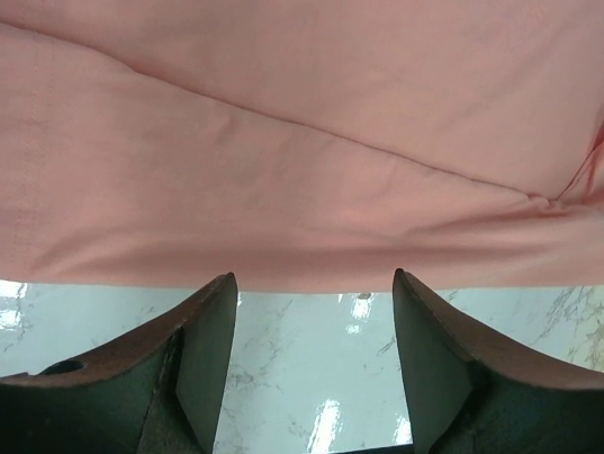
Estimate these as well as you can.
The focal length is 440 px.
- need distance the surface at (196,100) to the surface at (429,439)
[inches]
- Somewhere around 7.9 in.
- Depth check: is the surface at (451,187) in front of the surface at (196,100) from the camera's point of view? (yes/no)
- No.
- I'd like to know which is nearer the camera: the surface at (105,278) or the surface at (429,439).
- That's the surface at (429,439).
